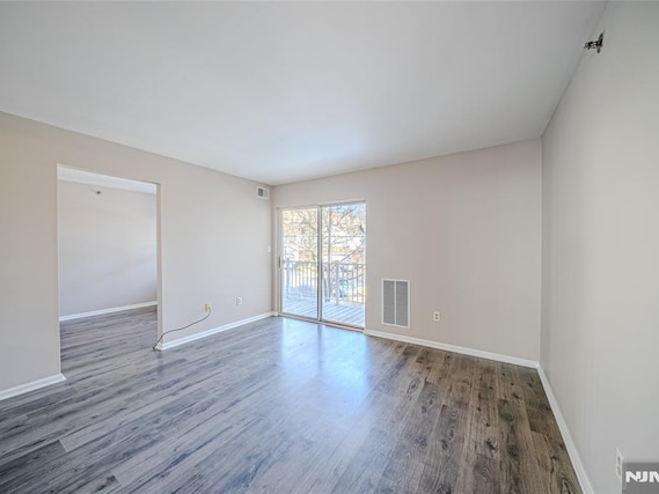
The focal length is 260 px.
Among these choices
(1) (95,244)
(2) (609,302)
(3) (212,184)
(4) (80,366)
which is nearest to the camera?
(2) (609,302)

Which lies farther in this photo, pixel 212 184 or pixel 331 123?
pixel 212 184

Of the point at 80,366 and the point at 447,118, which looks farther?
the point at 80,366

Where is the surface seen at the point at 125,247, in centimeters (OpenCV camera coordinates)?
(-417, 0, 529)

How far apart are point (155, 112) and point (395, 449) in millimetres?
3167

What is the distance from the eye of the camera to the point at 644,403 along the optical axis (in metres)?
0.96

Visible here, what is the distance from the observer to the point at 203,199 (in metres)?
3.80

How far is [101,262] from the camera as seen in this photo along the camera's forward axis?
4.97 meters

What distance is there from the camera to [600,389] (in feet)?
4.25

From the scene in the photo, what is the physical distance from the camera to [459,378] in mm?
2617

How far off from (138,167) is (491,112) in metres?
3.75

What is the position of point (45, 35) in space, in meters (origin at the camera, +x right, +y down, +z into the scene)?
(-1.53, -1.14, 1.39)

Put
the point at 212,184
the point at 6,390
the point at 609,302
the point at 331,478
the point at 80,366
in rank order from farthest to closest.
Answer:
the point at 212,184 > the point at 80,366 > the point at 6,390 > the point at 331,478 > the point at 609,302

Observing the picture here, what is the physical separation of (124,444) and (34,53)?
2.49 metres

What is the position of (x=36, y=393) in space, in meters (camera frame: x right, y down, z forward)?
(-2.59, 1.30, 2.28)

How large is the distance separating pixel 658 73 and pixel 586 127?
2.34 ft

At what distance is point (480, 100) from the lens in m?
2.06

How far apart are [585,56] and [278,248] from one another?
4372 millimetres

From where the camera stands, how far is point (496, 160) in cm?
303

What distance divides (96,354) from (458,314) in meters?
4.41

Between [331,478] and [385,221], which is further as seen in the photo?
[385,221]

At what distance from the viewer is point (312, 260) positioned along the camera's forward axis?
15.5ft

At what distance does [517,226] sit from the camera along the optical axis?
115 inches
